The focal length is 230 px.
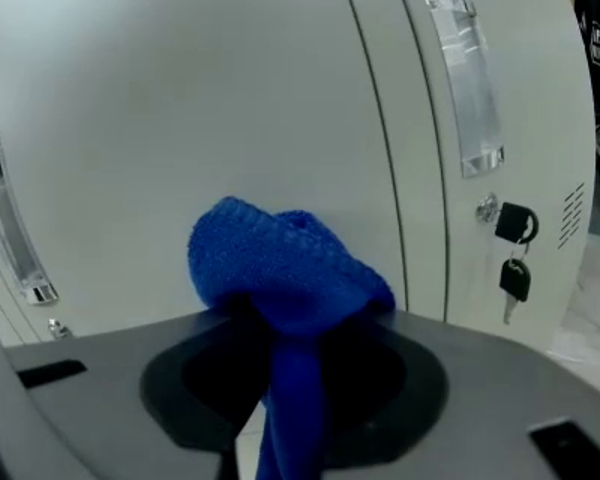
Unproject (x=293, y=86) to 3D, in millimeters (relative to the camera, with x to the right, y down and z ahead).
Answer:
(-3, -63, 80)

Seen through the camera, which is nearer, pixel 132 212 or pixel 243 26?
pixel 243 26

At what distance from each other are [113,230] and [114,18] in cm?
10.0

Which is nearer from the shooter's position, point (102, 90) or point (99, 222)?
point (102, 90)

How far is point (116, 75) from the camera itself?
2.52 inches

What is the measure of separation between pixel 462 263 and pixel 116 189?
0.201m

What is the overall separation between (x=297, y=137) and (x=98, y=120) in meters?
0.091

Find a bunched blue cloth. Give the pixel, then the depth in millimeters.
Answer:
(287, 264), 76 millimeters

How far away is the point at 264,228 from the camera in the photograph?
0.078 m

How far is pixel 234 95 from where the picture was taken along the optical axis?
0.254ft

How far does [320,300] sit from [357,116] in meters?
0.078

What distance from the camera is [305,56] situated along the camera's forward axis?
7.5 centimetres

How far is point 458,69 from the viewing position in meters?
0.085

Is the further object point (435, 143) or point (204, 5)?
point (435, 143)

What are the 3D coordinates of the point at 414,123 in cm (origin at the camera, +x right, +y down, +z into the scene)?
(5.7, -5.5, 9.4)

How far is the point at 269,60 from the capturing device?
0.074m

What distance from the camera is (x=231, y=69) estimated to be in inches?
2.87

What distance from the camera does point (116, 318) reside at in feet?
0.359
